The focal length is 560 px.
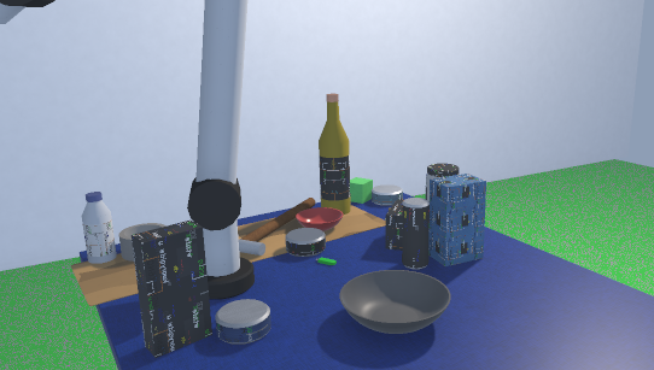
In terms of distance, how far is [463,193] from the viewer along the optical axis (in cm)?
107.3

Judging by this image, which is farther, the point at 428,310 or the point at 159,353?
the point at 428,310

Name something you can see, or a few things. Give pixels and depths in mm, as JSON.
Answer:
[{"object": "cube", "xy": [361, 189], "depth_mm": 1486}, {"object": "can", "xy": [415, 233], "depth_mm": 1072}, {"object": "box", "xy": [456, 218], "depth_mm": 1082}]

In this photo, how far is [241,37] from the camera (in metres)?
0.934

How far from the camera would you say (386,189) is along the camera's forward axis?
1491 mm

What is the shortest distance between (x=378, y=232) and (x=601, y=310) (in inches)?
20.51

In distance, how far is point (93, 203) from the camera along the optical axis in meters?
1.168

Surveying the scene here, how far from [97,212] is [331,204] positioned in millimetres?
529

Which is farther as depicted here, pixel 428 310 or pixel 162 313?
pixel 428 310

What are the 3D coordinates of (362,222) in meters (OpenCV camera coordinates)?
(0.088, 0.091, 1.358)

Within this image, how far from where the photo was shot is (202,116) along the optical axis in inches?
37.81

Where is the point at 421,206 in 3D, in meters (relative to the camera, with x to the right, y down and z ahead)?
(0.182, 0.042, 1.058)

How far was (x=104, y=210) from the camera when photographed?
1.177 m

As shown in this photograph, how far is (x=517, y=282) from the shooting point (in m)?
1.025

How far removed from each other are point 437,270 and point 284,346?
1.204 feet

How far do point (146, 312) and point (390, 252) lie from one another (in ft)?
1.713

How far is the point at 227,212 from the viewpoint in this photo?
0.983 m
